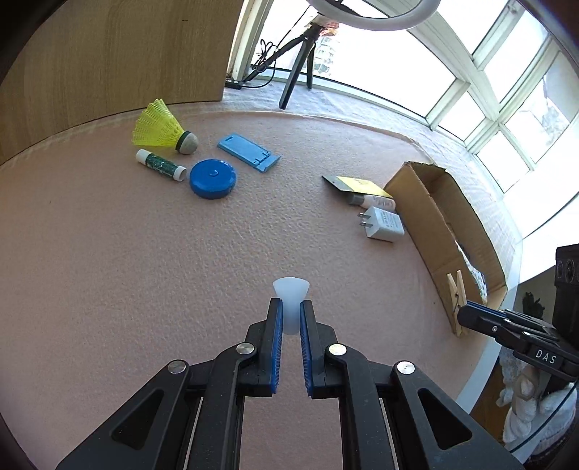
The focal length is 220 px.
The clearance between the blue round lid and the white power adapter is 15 centimeters.
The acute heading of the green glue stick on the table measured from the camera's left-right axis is 19 deg.
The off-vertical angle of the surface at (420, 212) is 5 deg.
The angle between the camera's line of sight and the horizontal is 53 deg.
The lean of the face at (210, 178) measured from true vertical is 89 deg.
